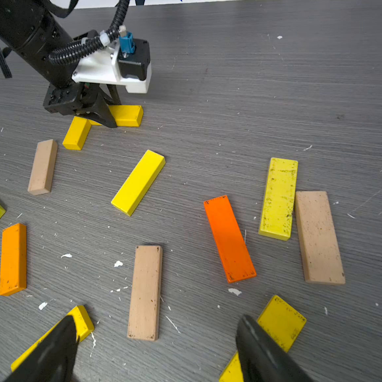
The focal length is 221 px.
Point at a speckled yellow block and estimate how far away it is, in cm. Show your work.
Pixel: (278, 197)
Endpoints: (273, 238), (284, 159)
Apparent size = √((284 − 273)² + (238 − 159)²) = 80 px
Actual size ≈ 8.9 cm
Depth = focal length × actual size ÷ apparent size = 221 × 8.9 ÷ 80 = 24.6 cm
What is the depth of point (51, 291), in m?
0.280
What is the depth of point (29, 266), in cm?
30.4
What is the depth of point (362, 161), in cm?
25.1
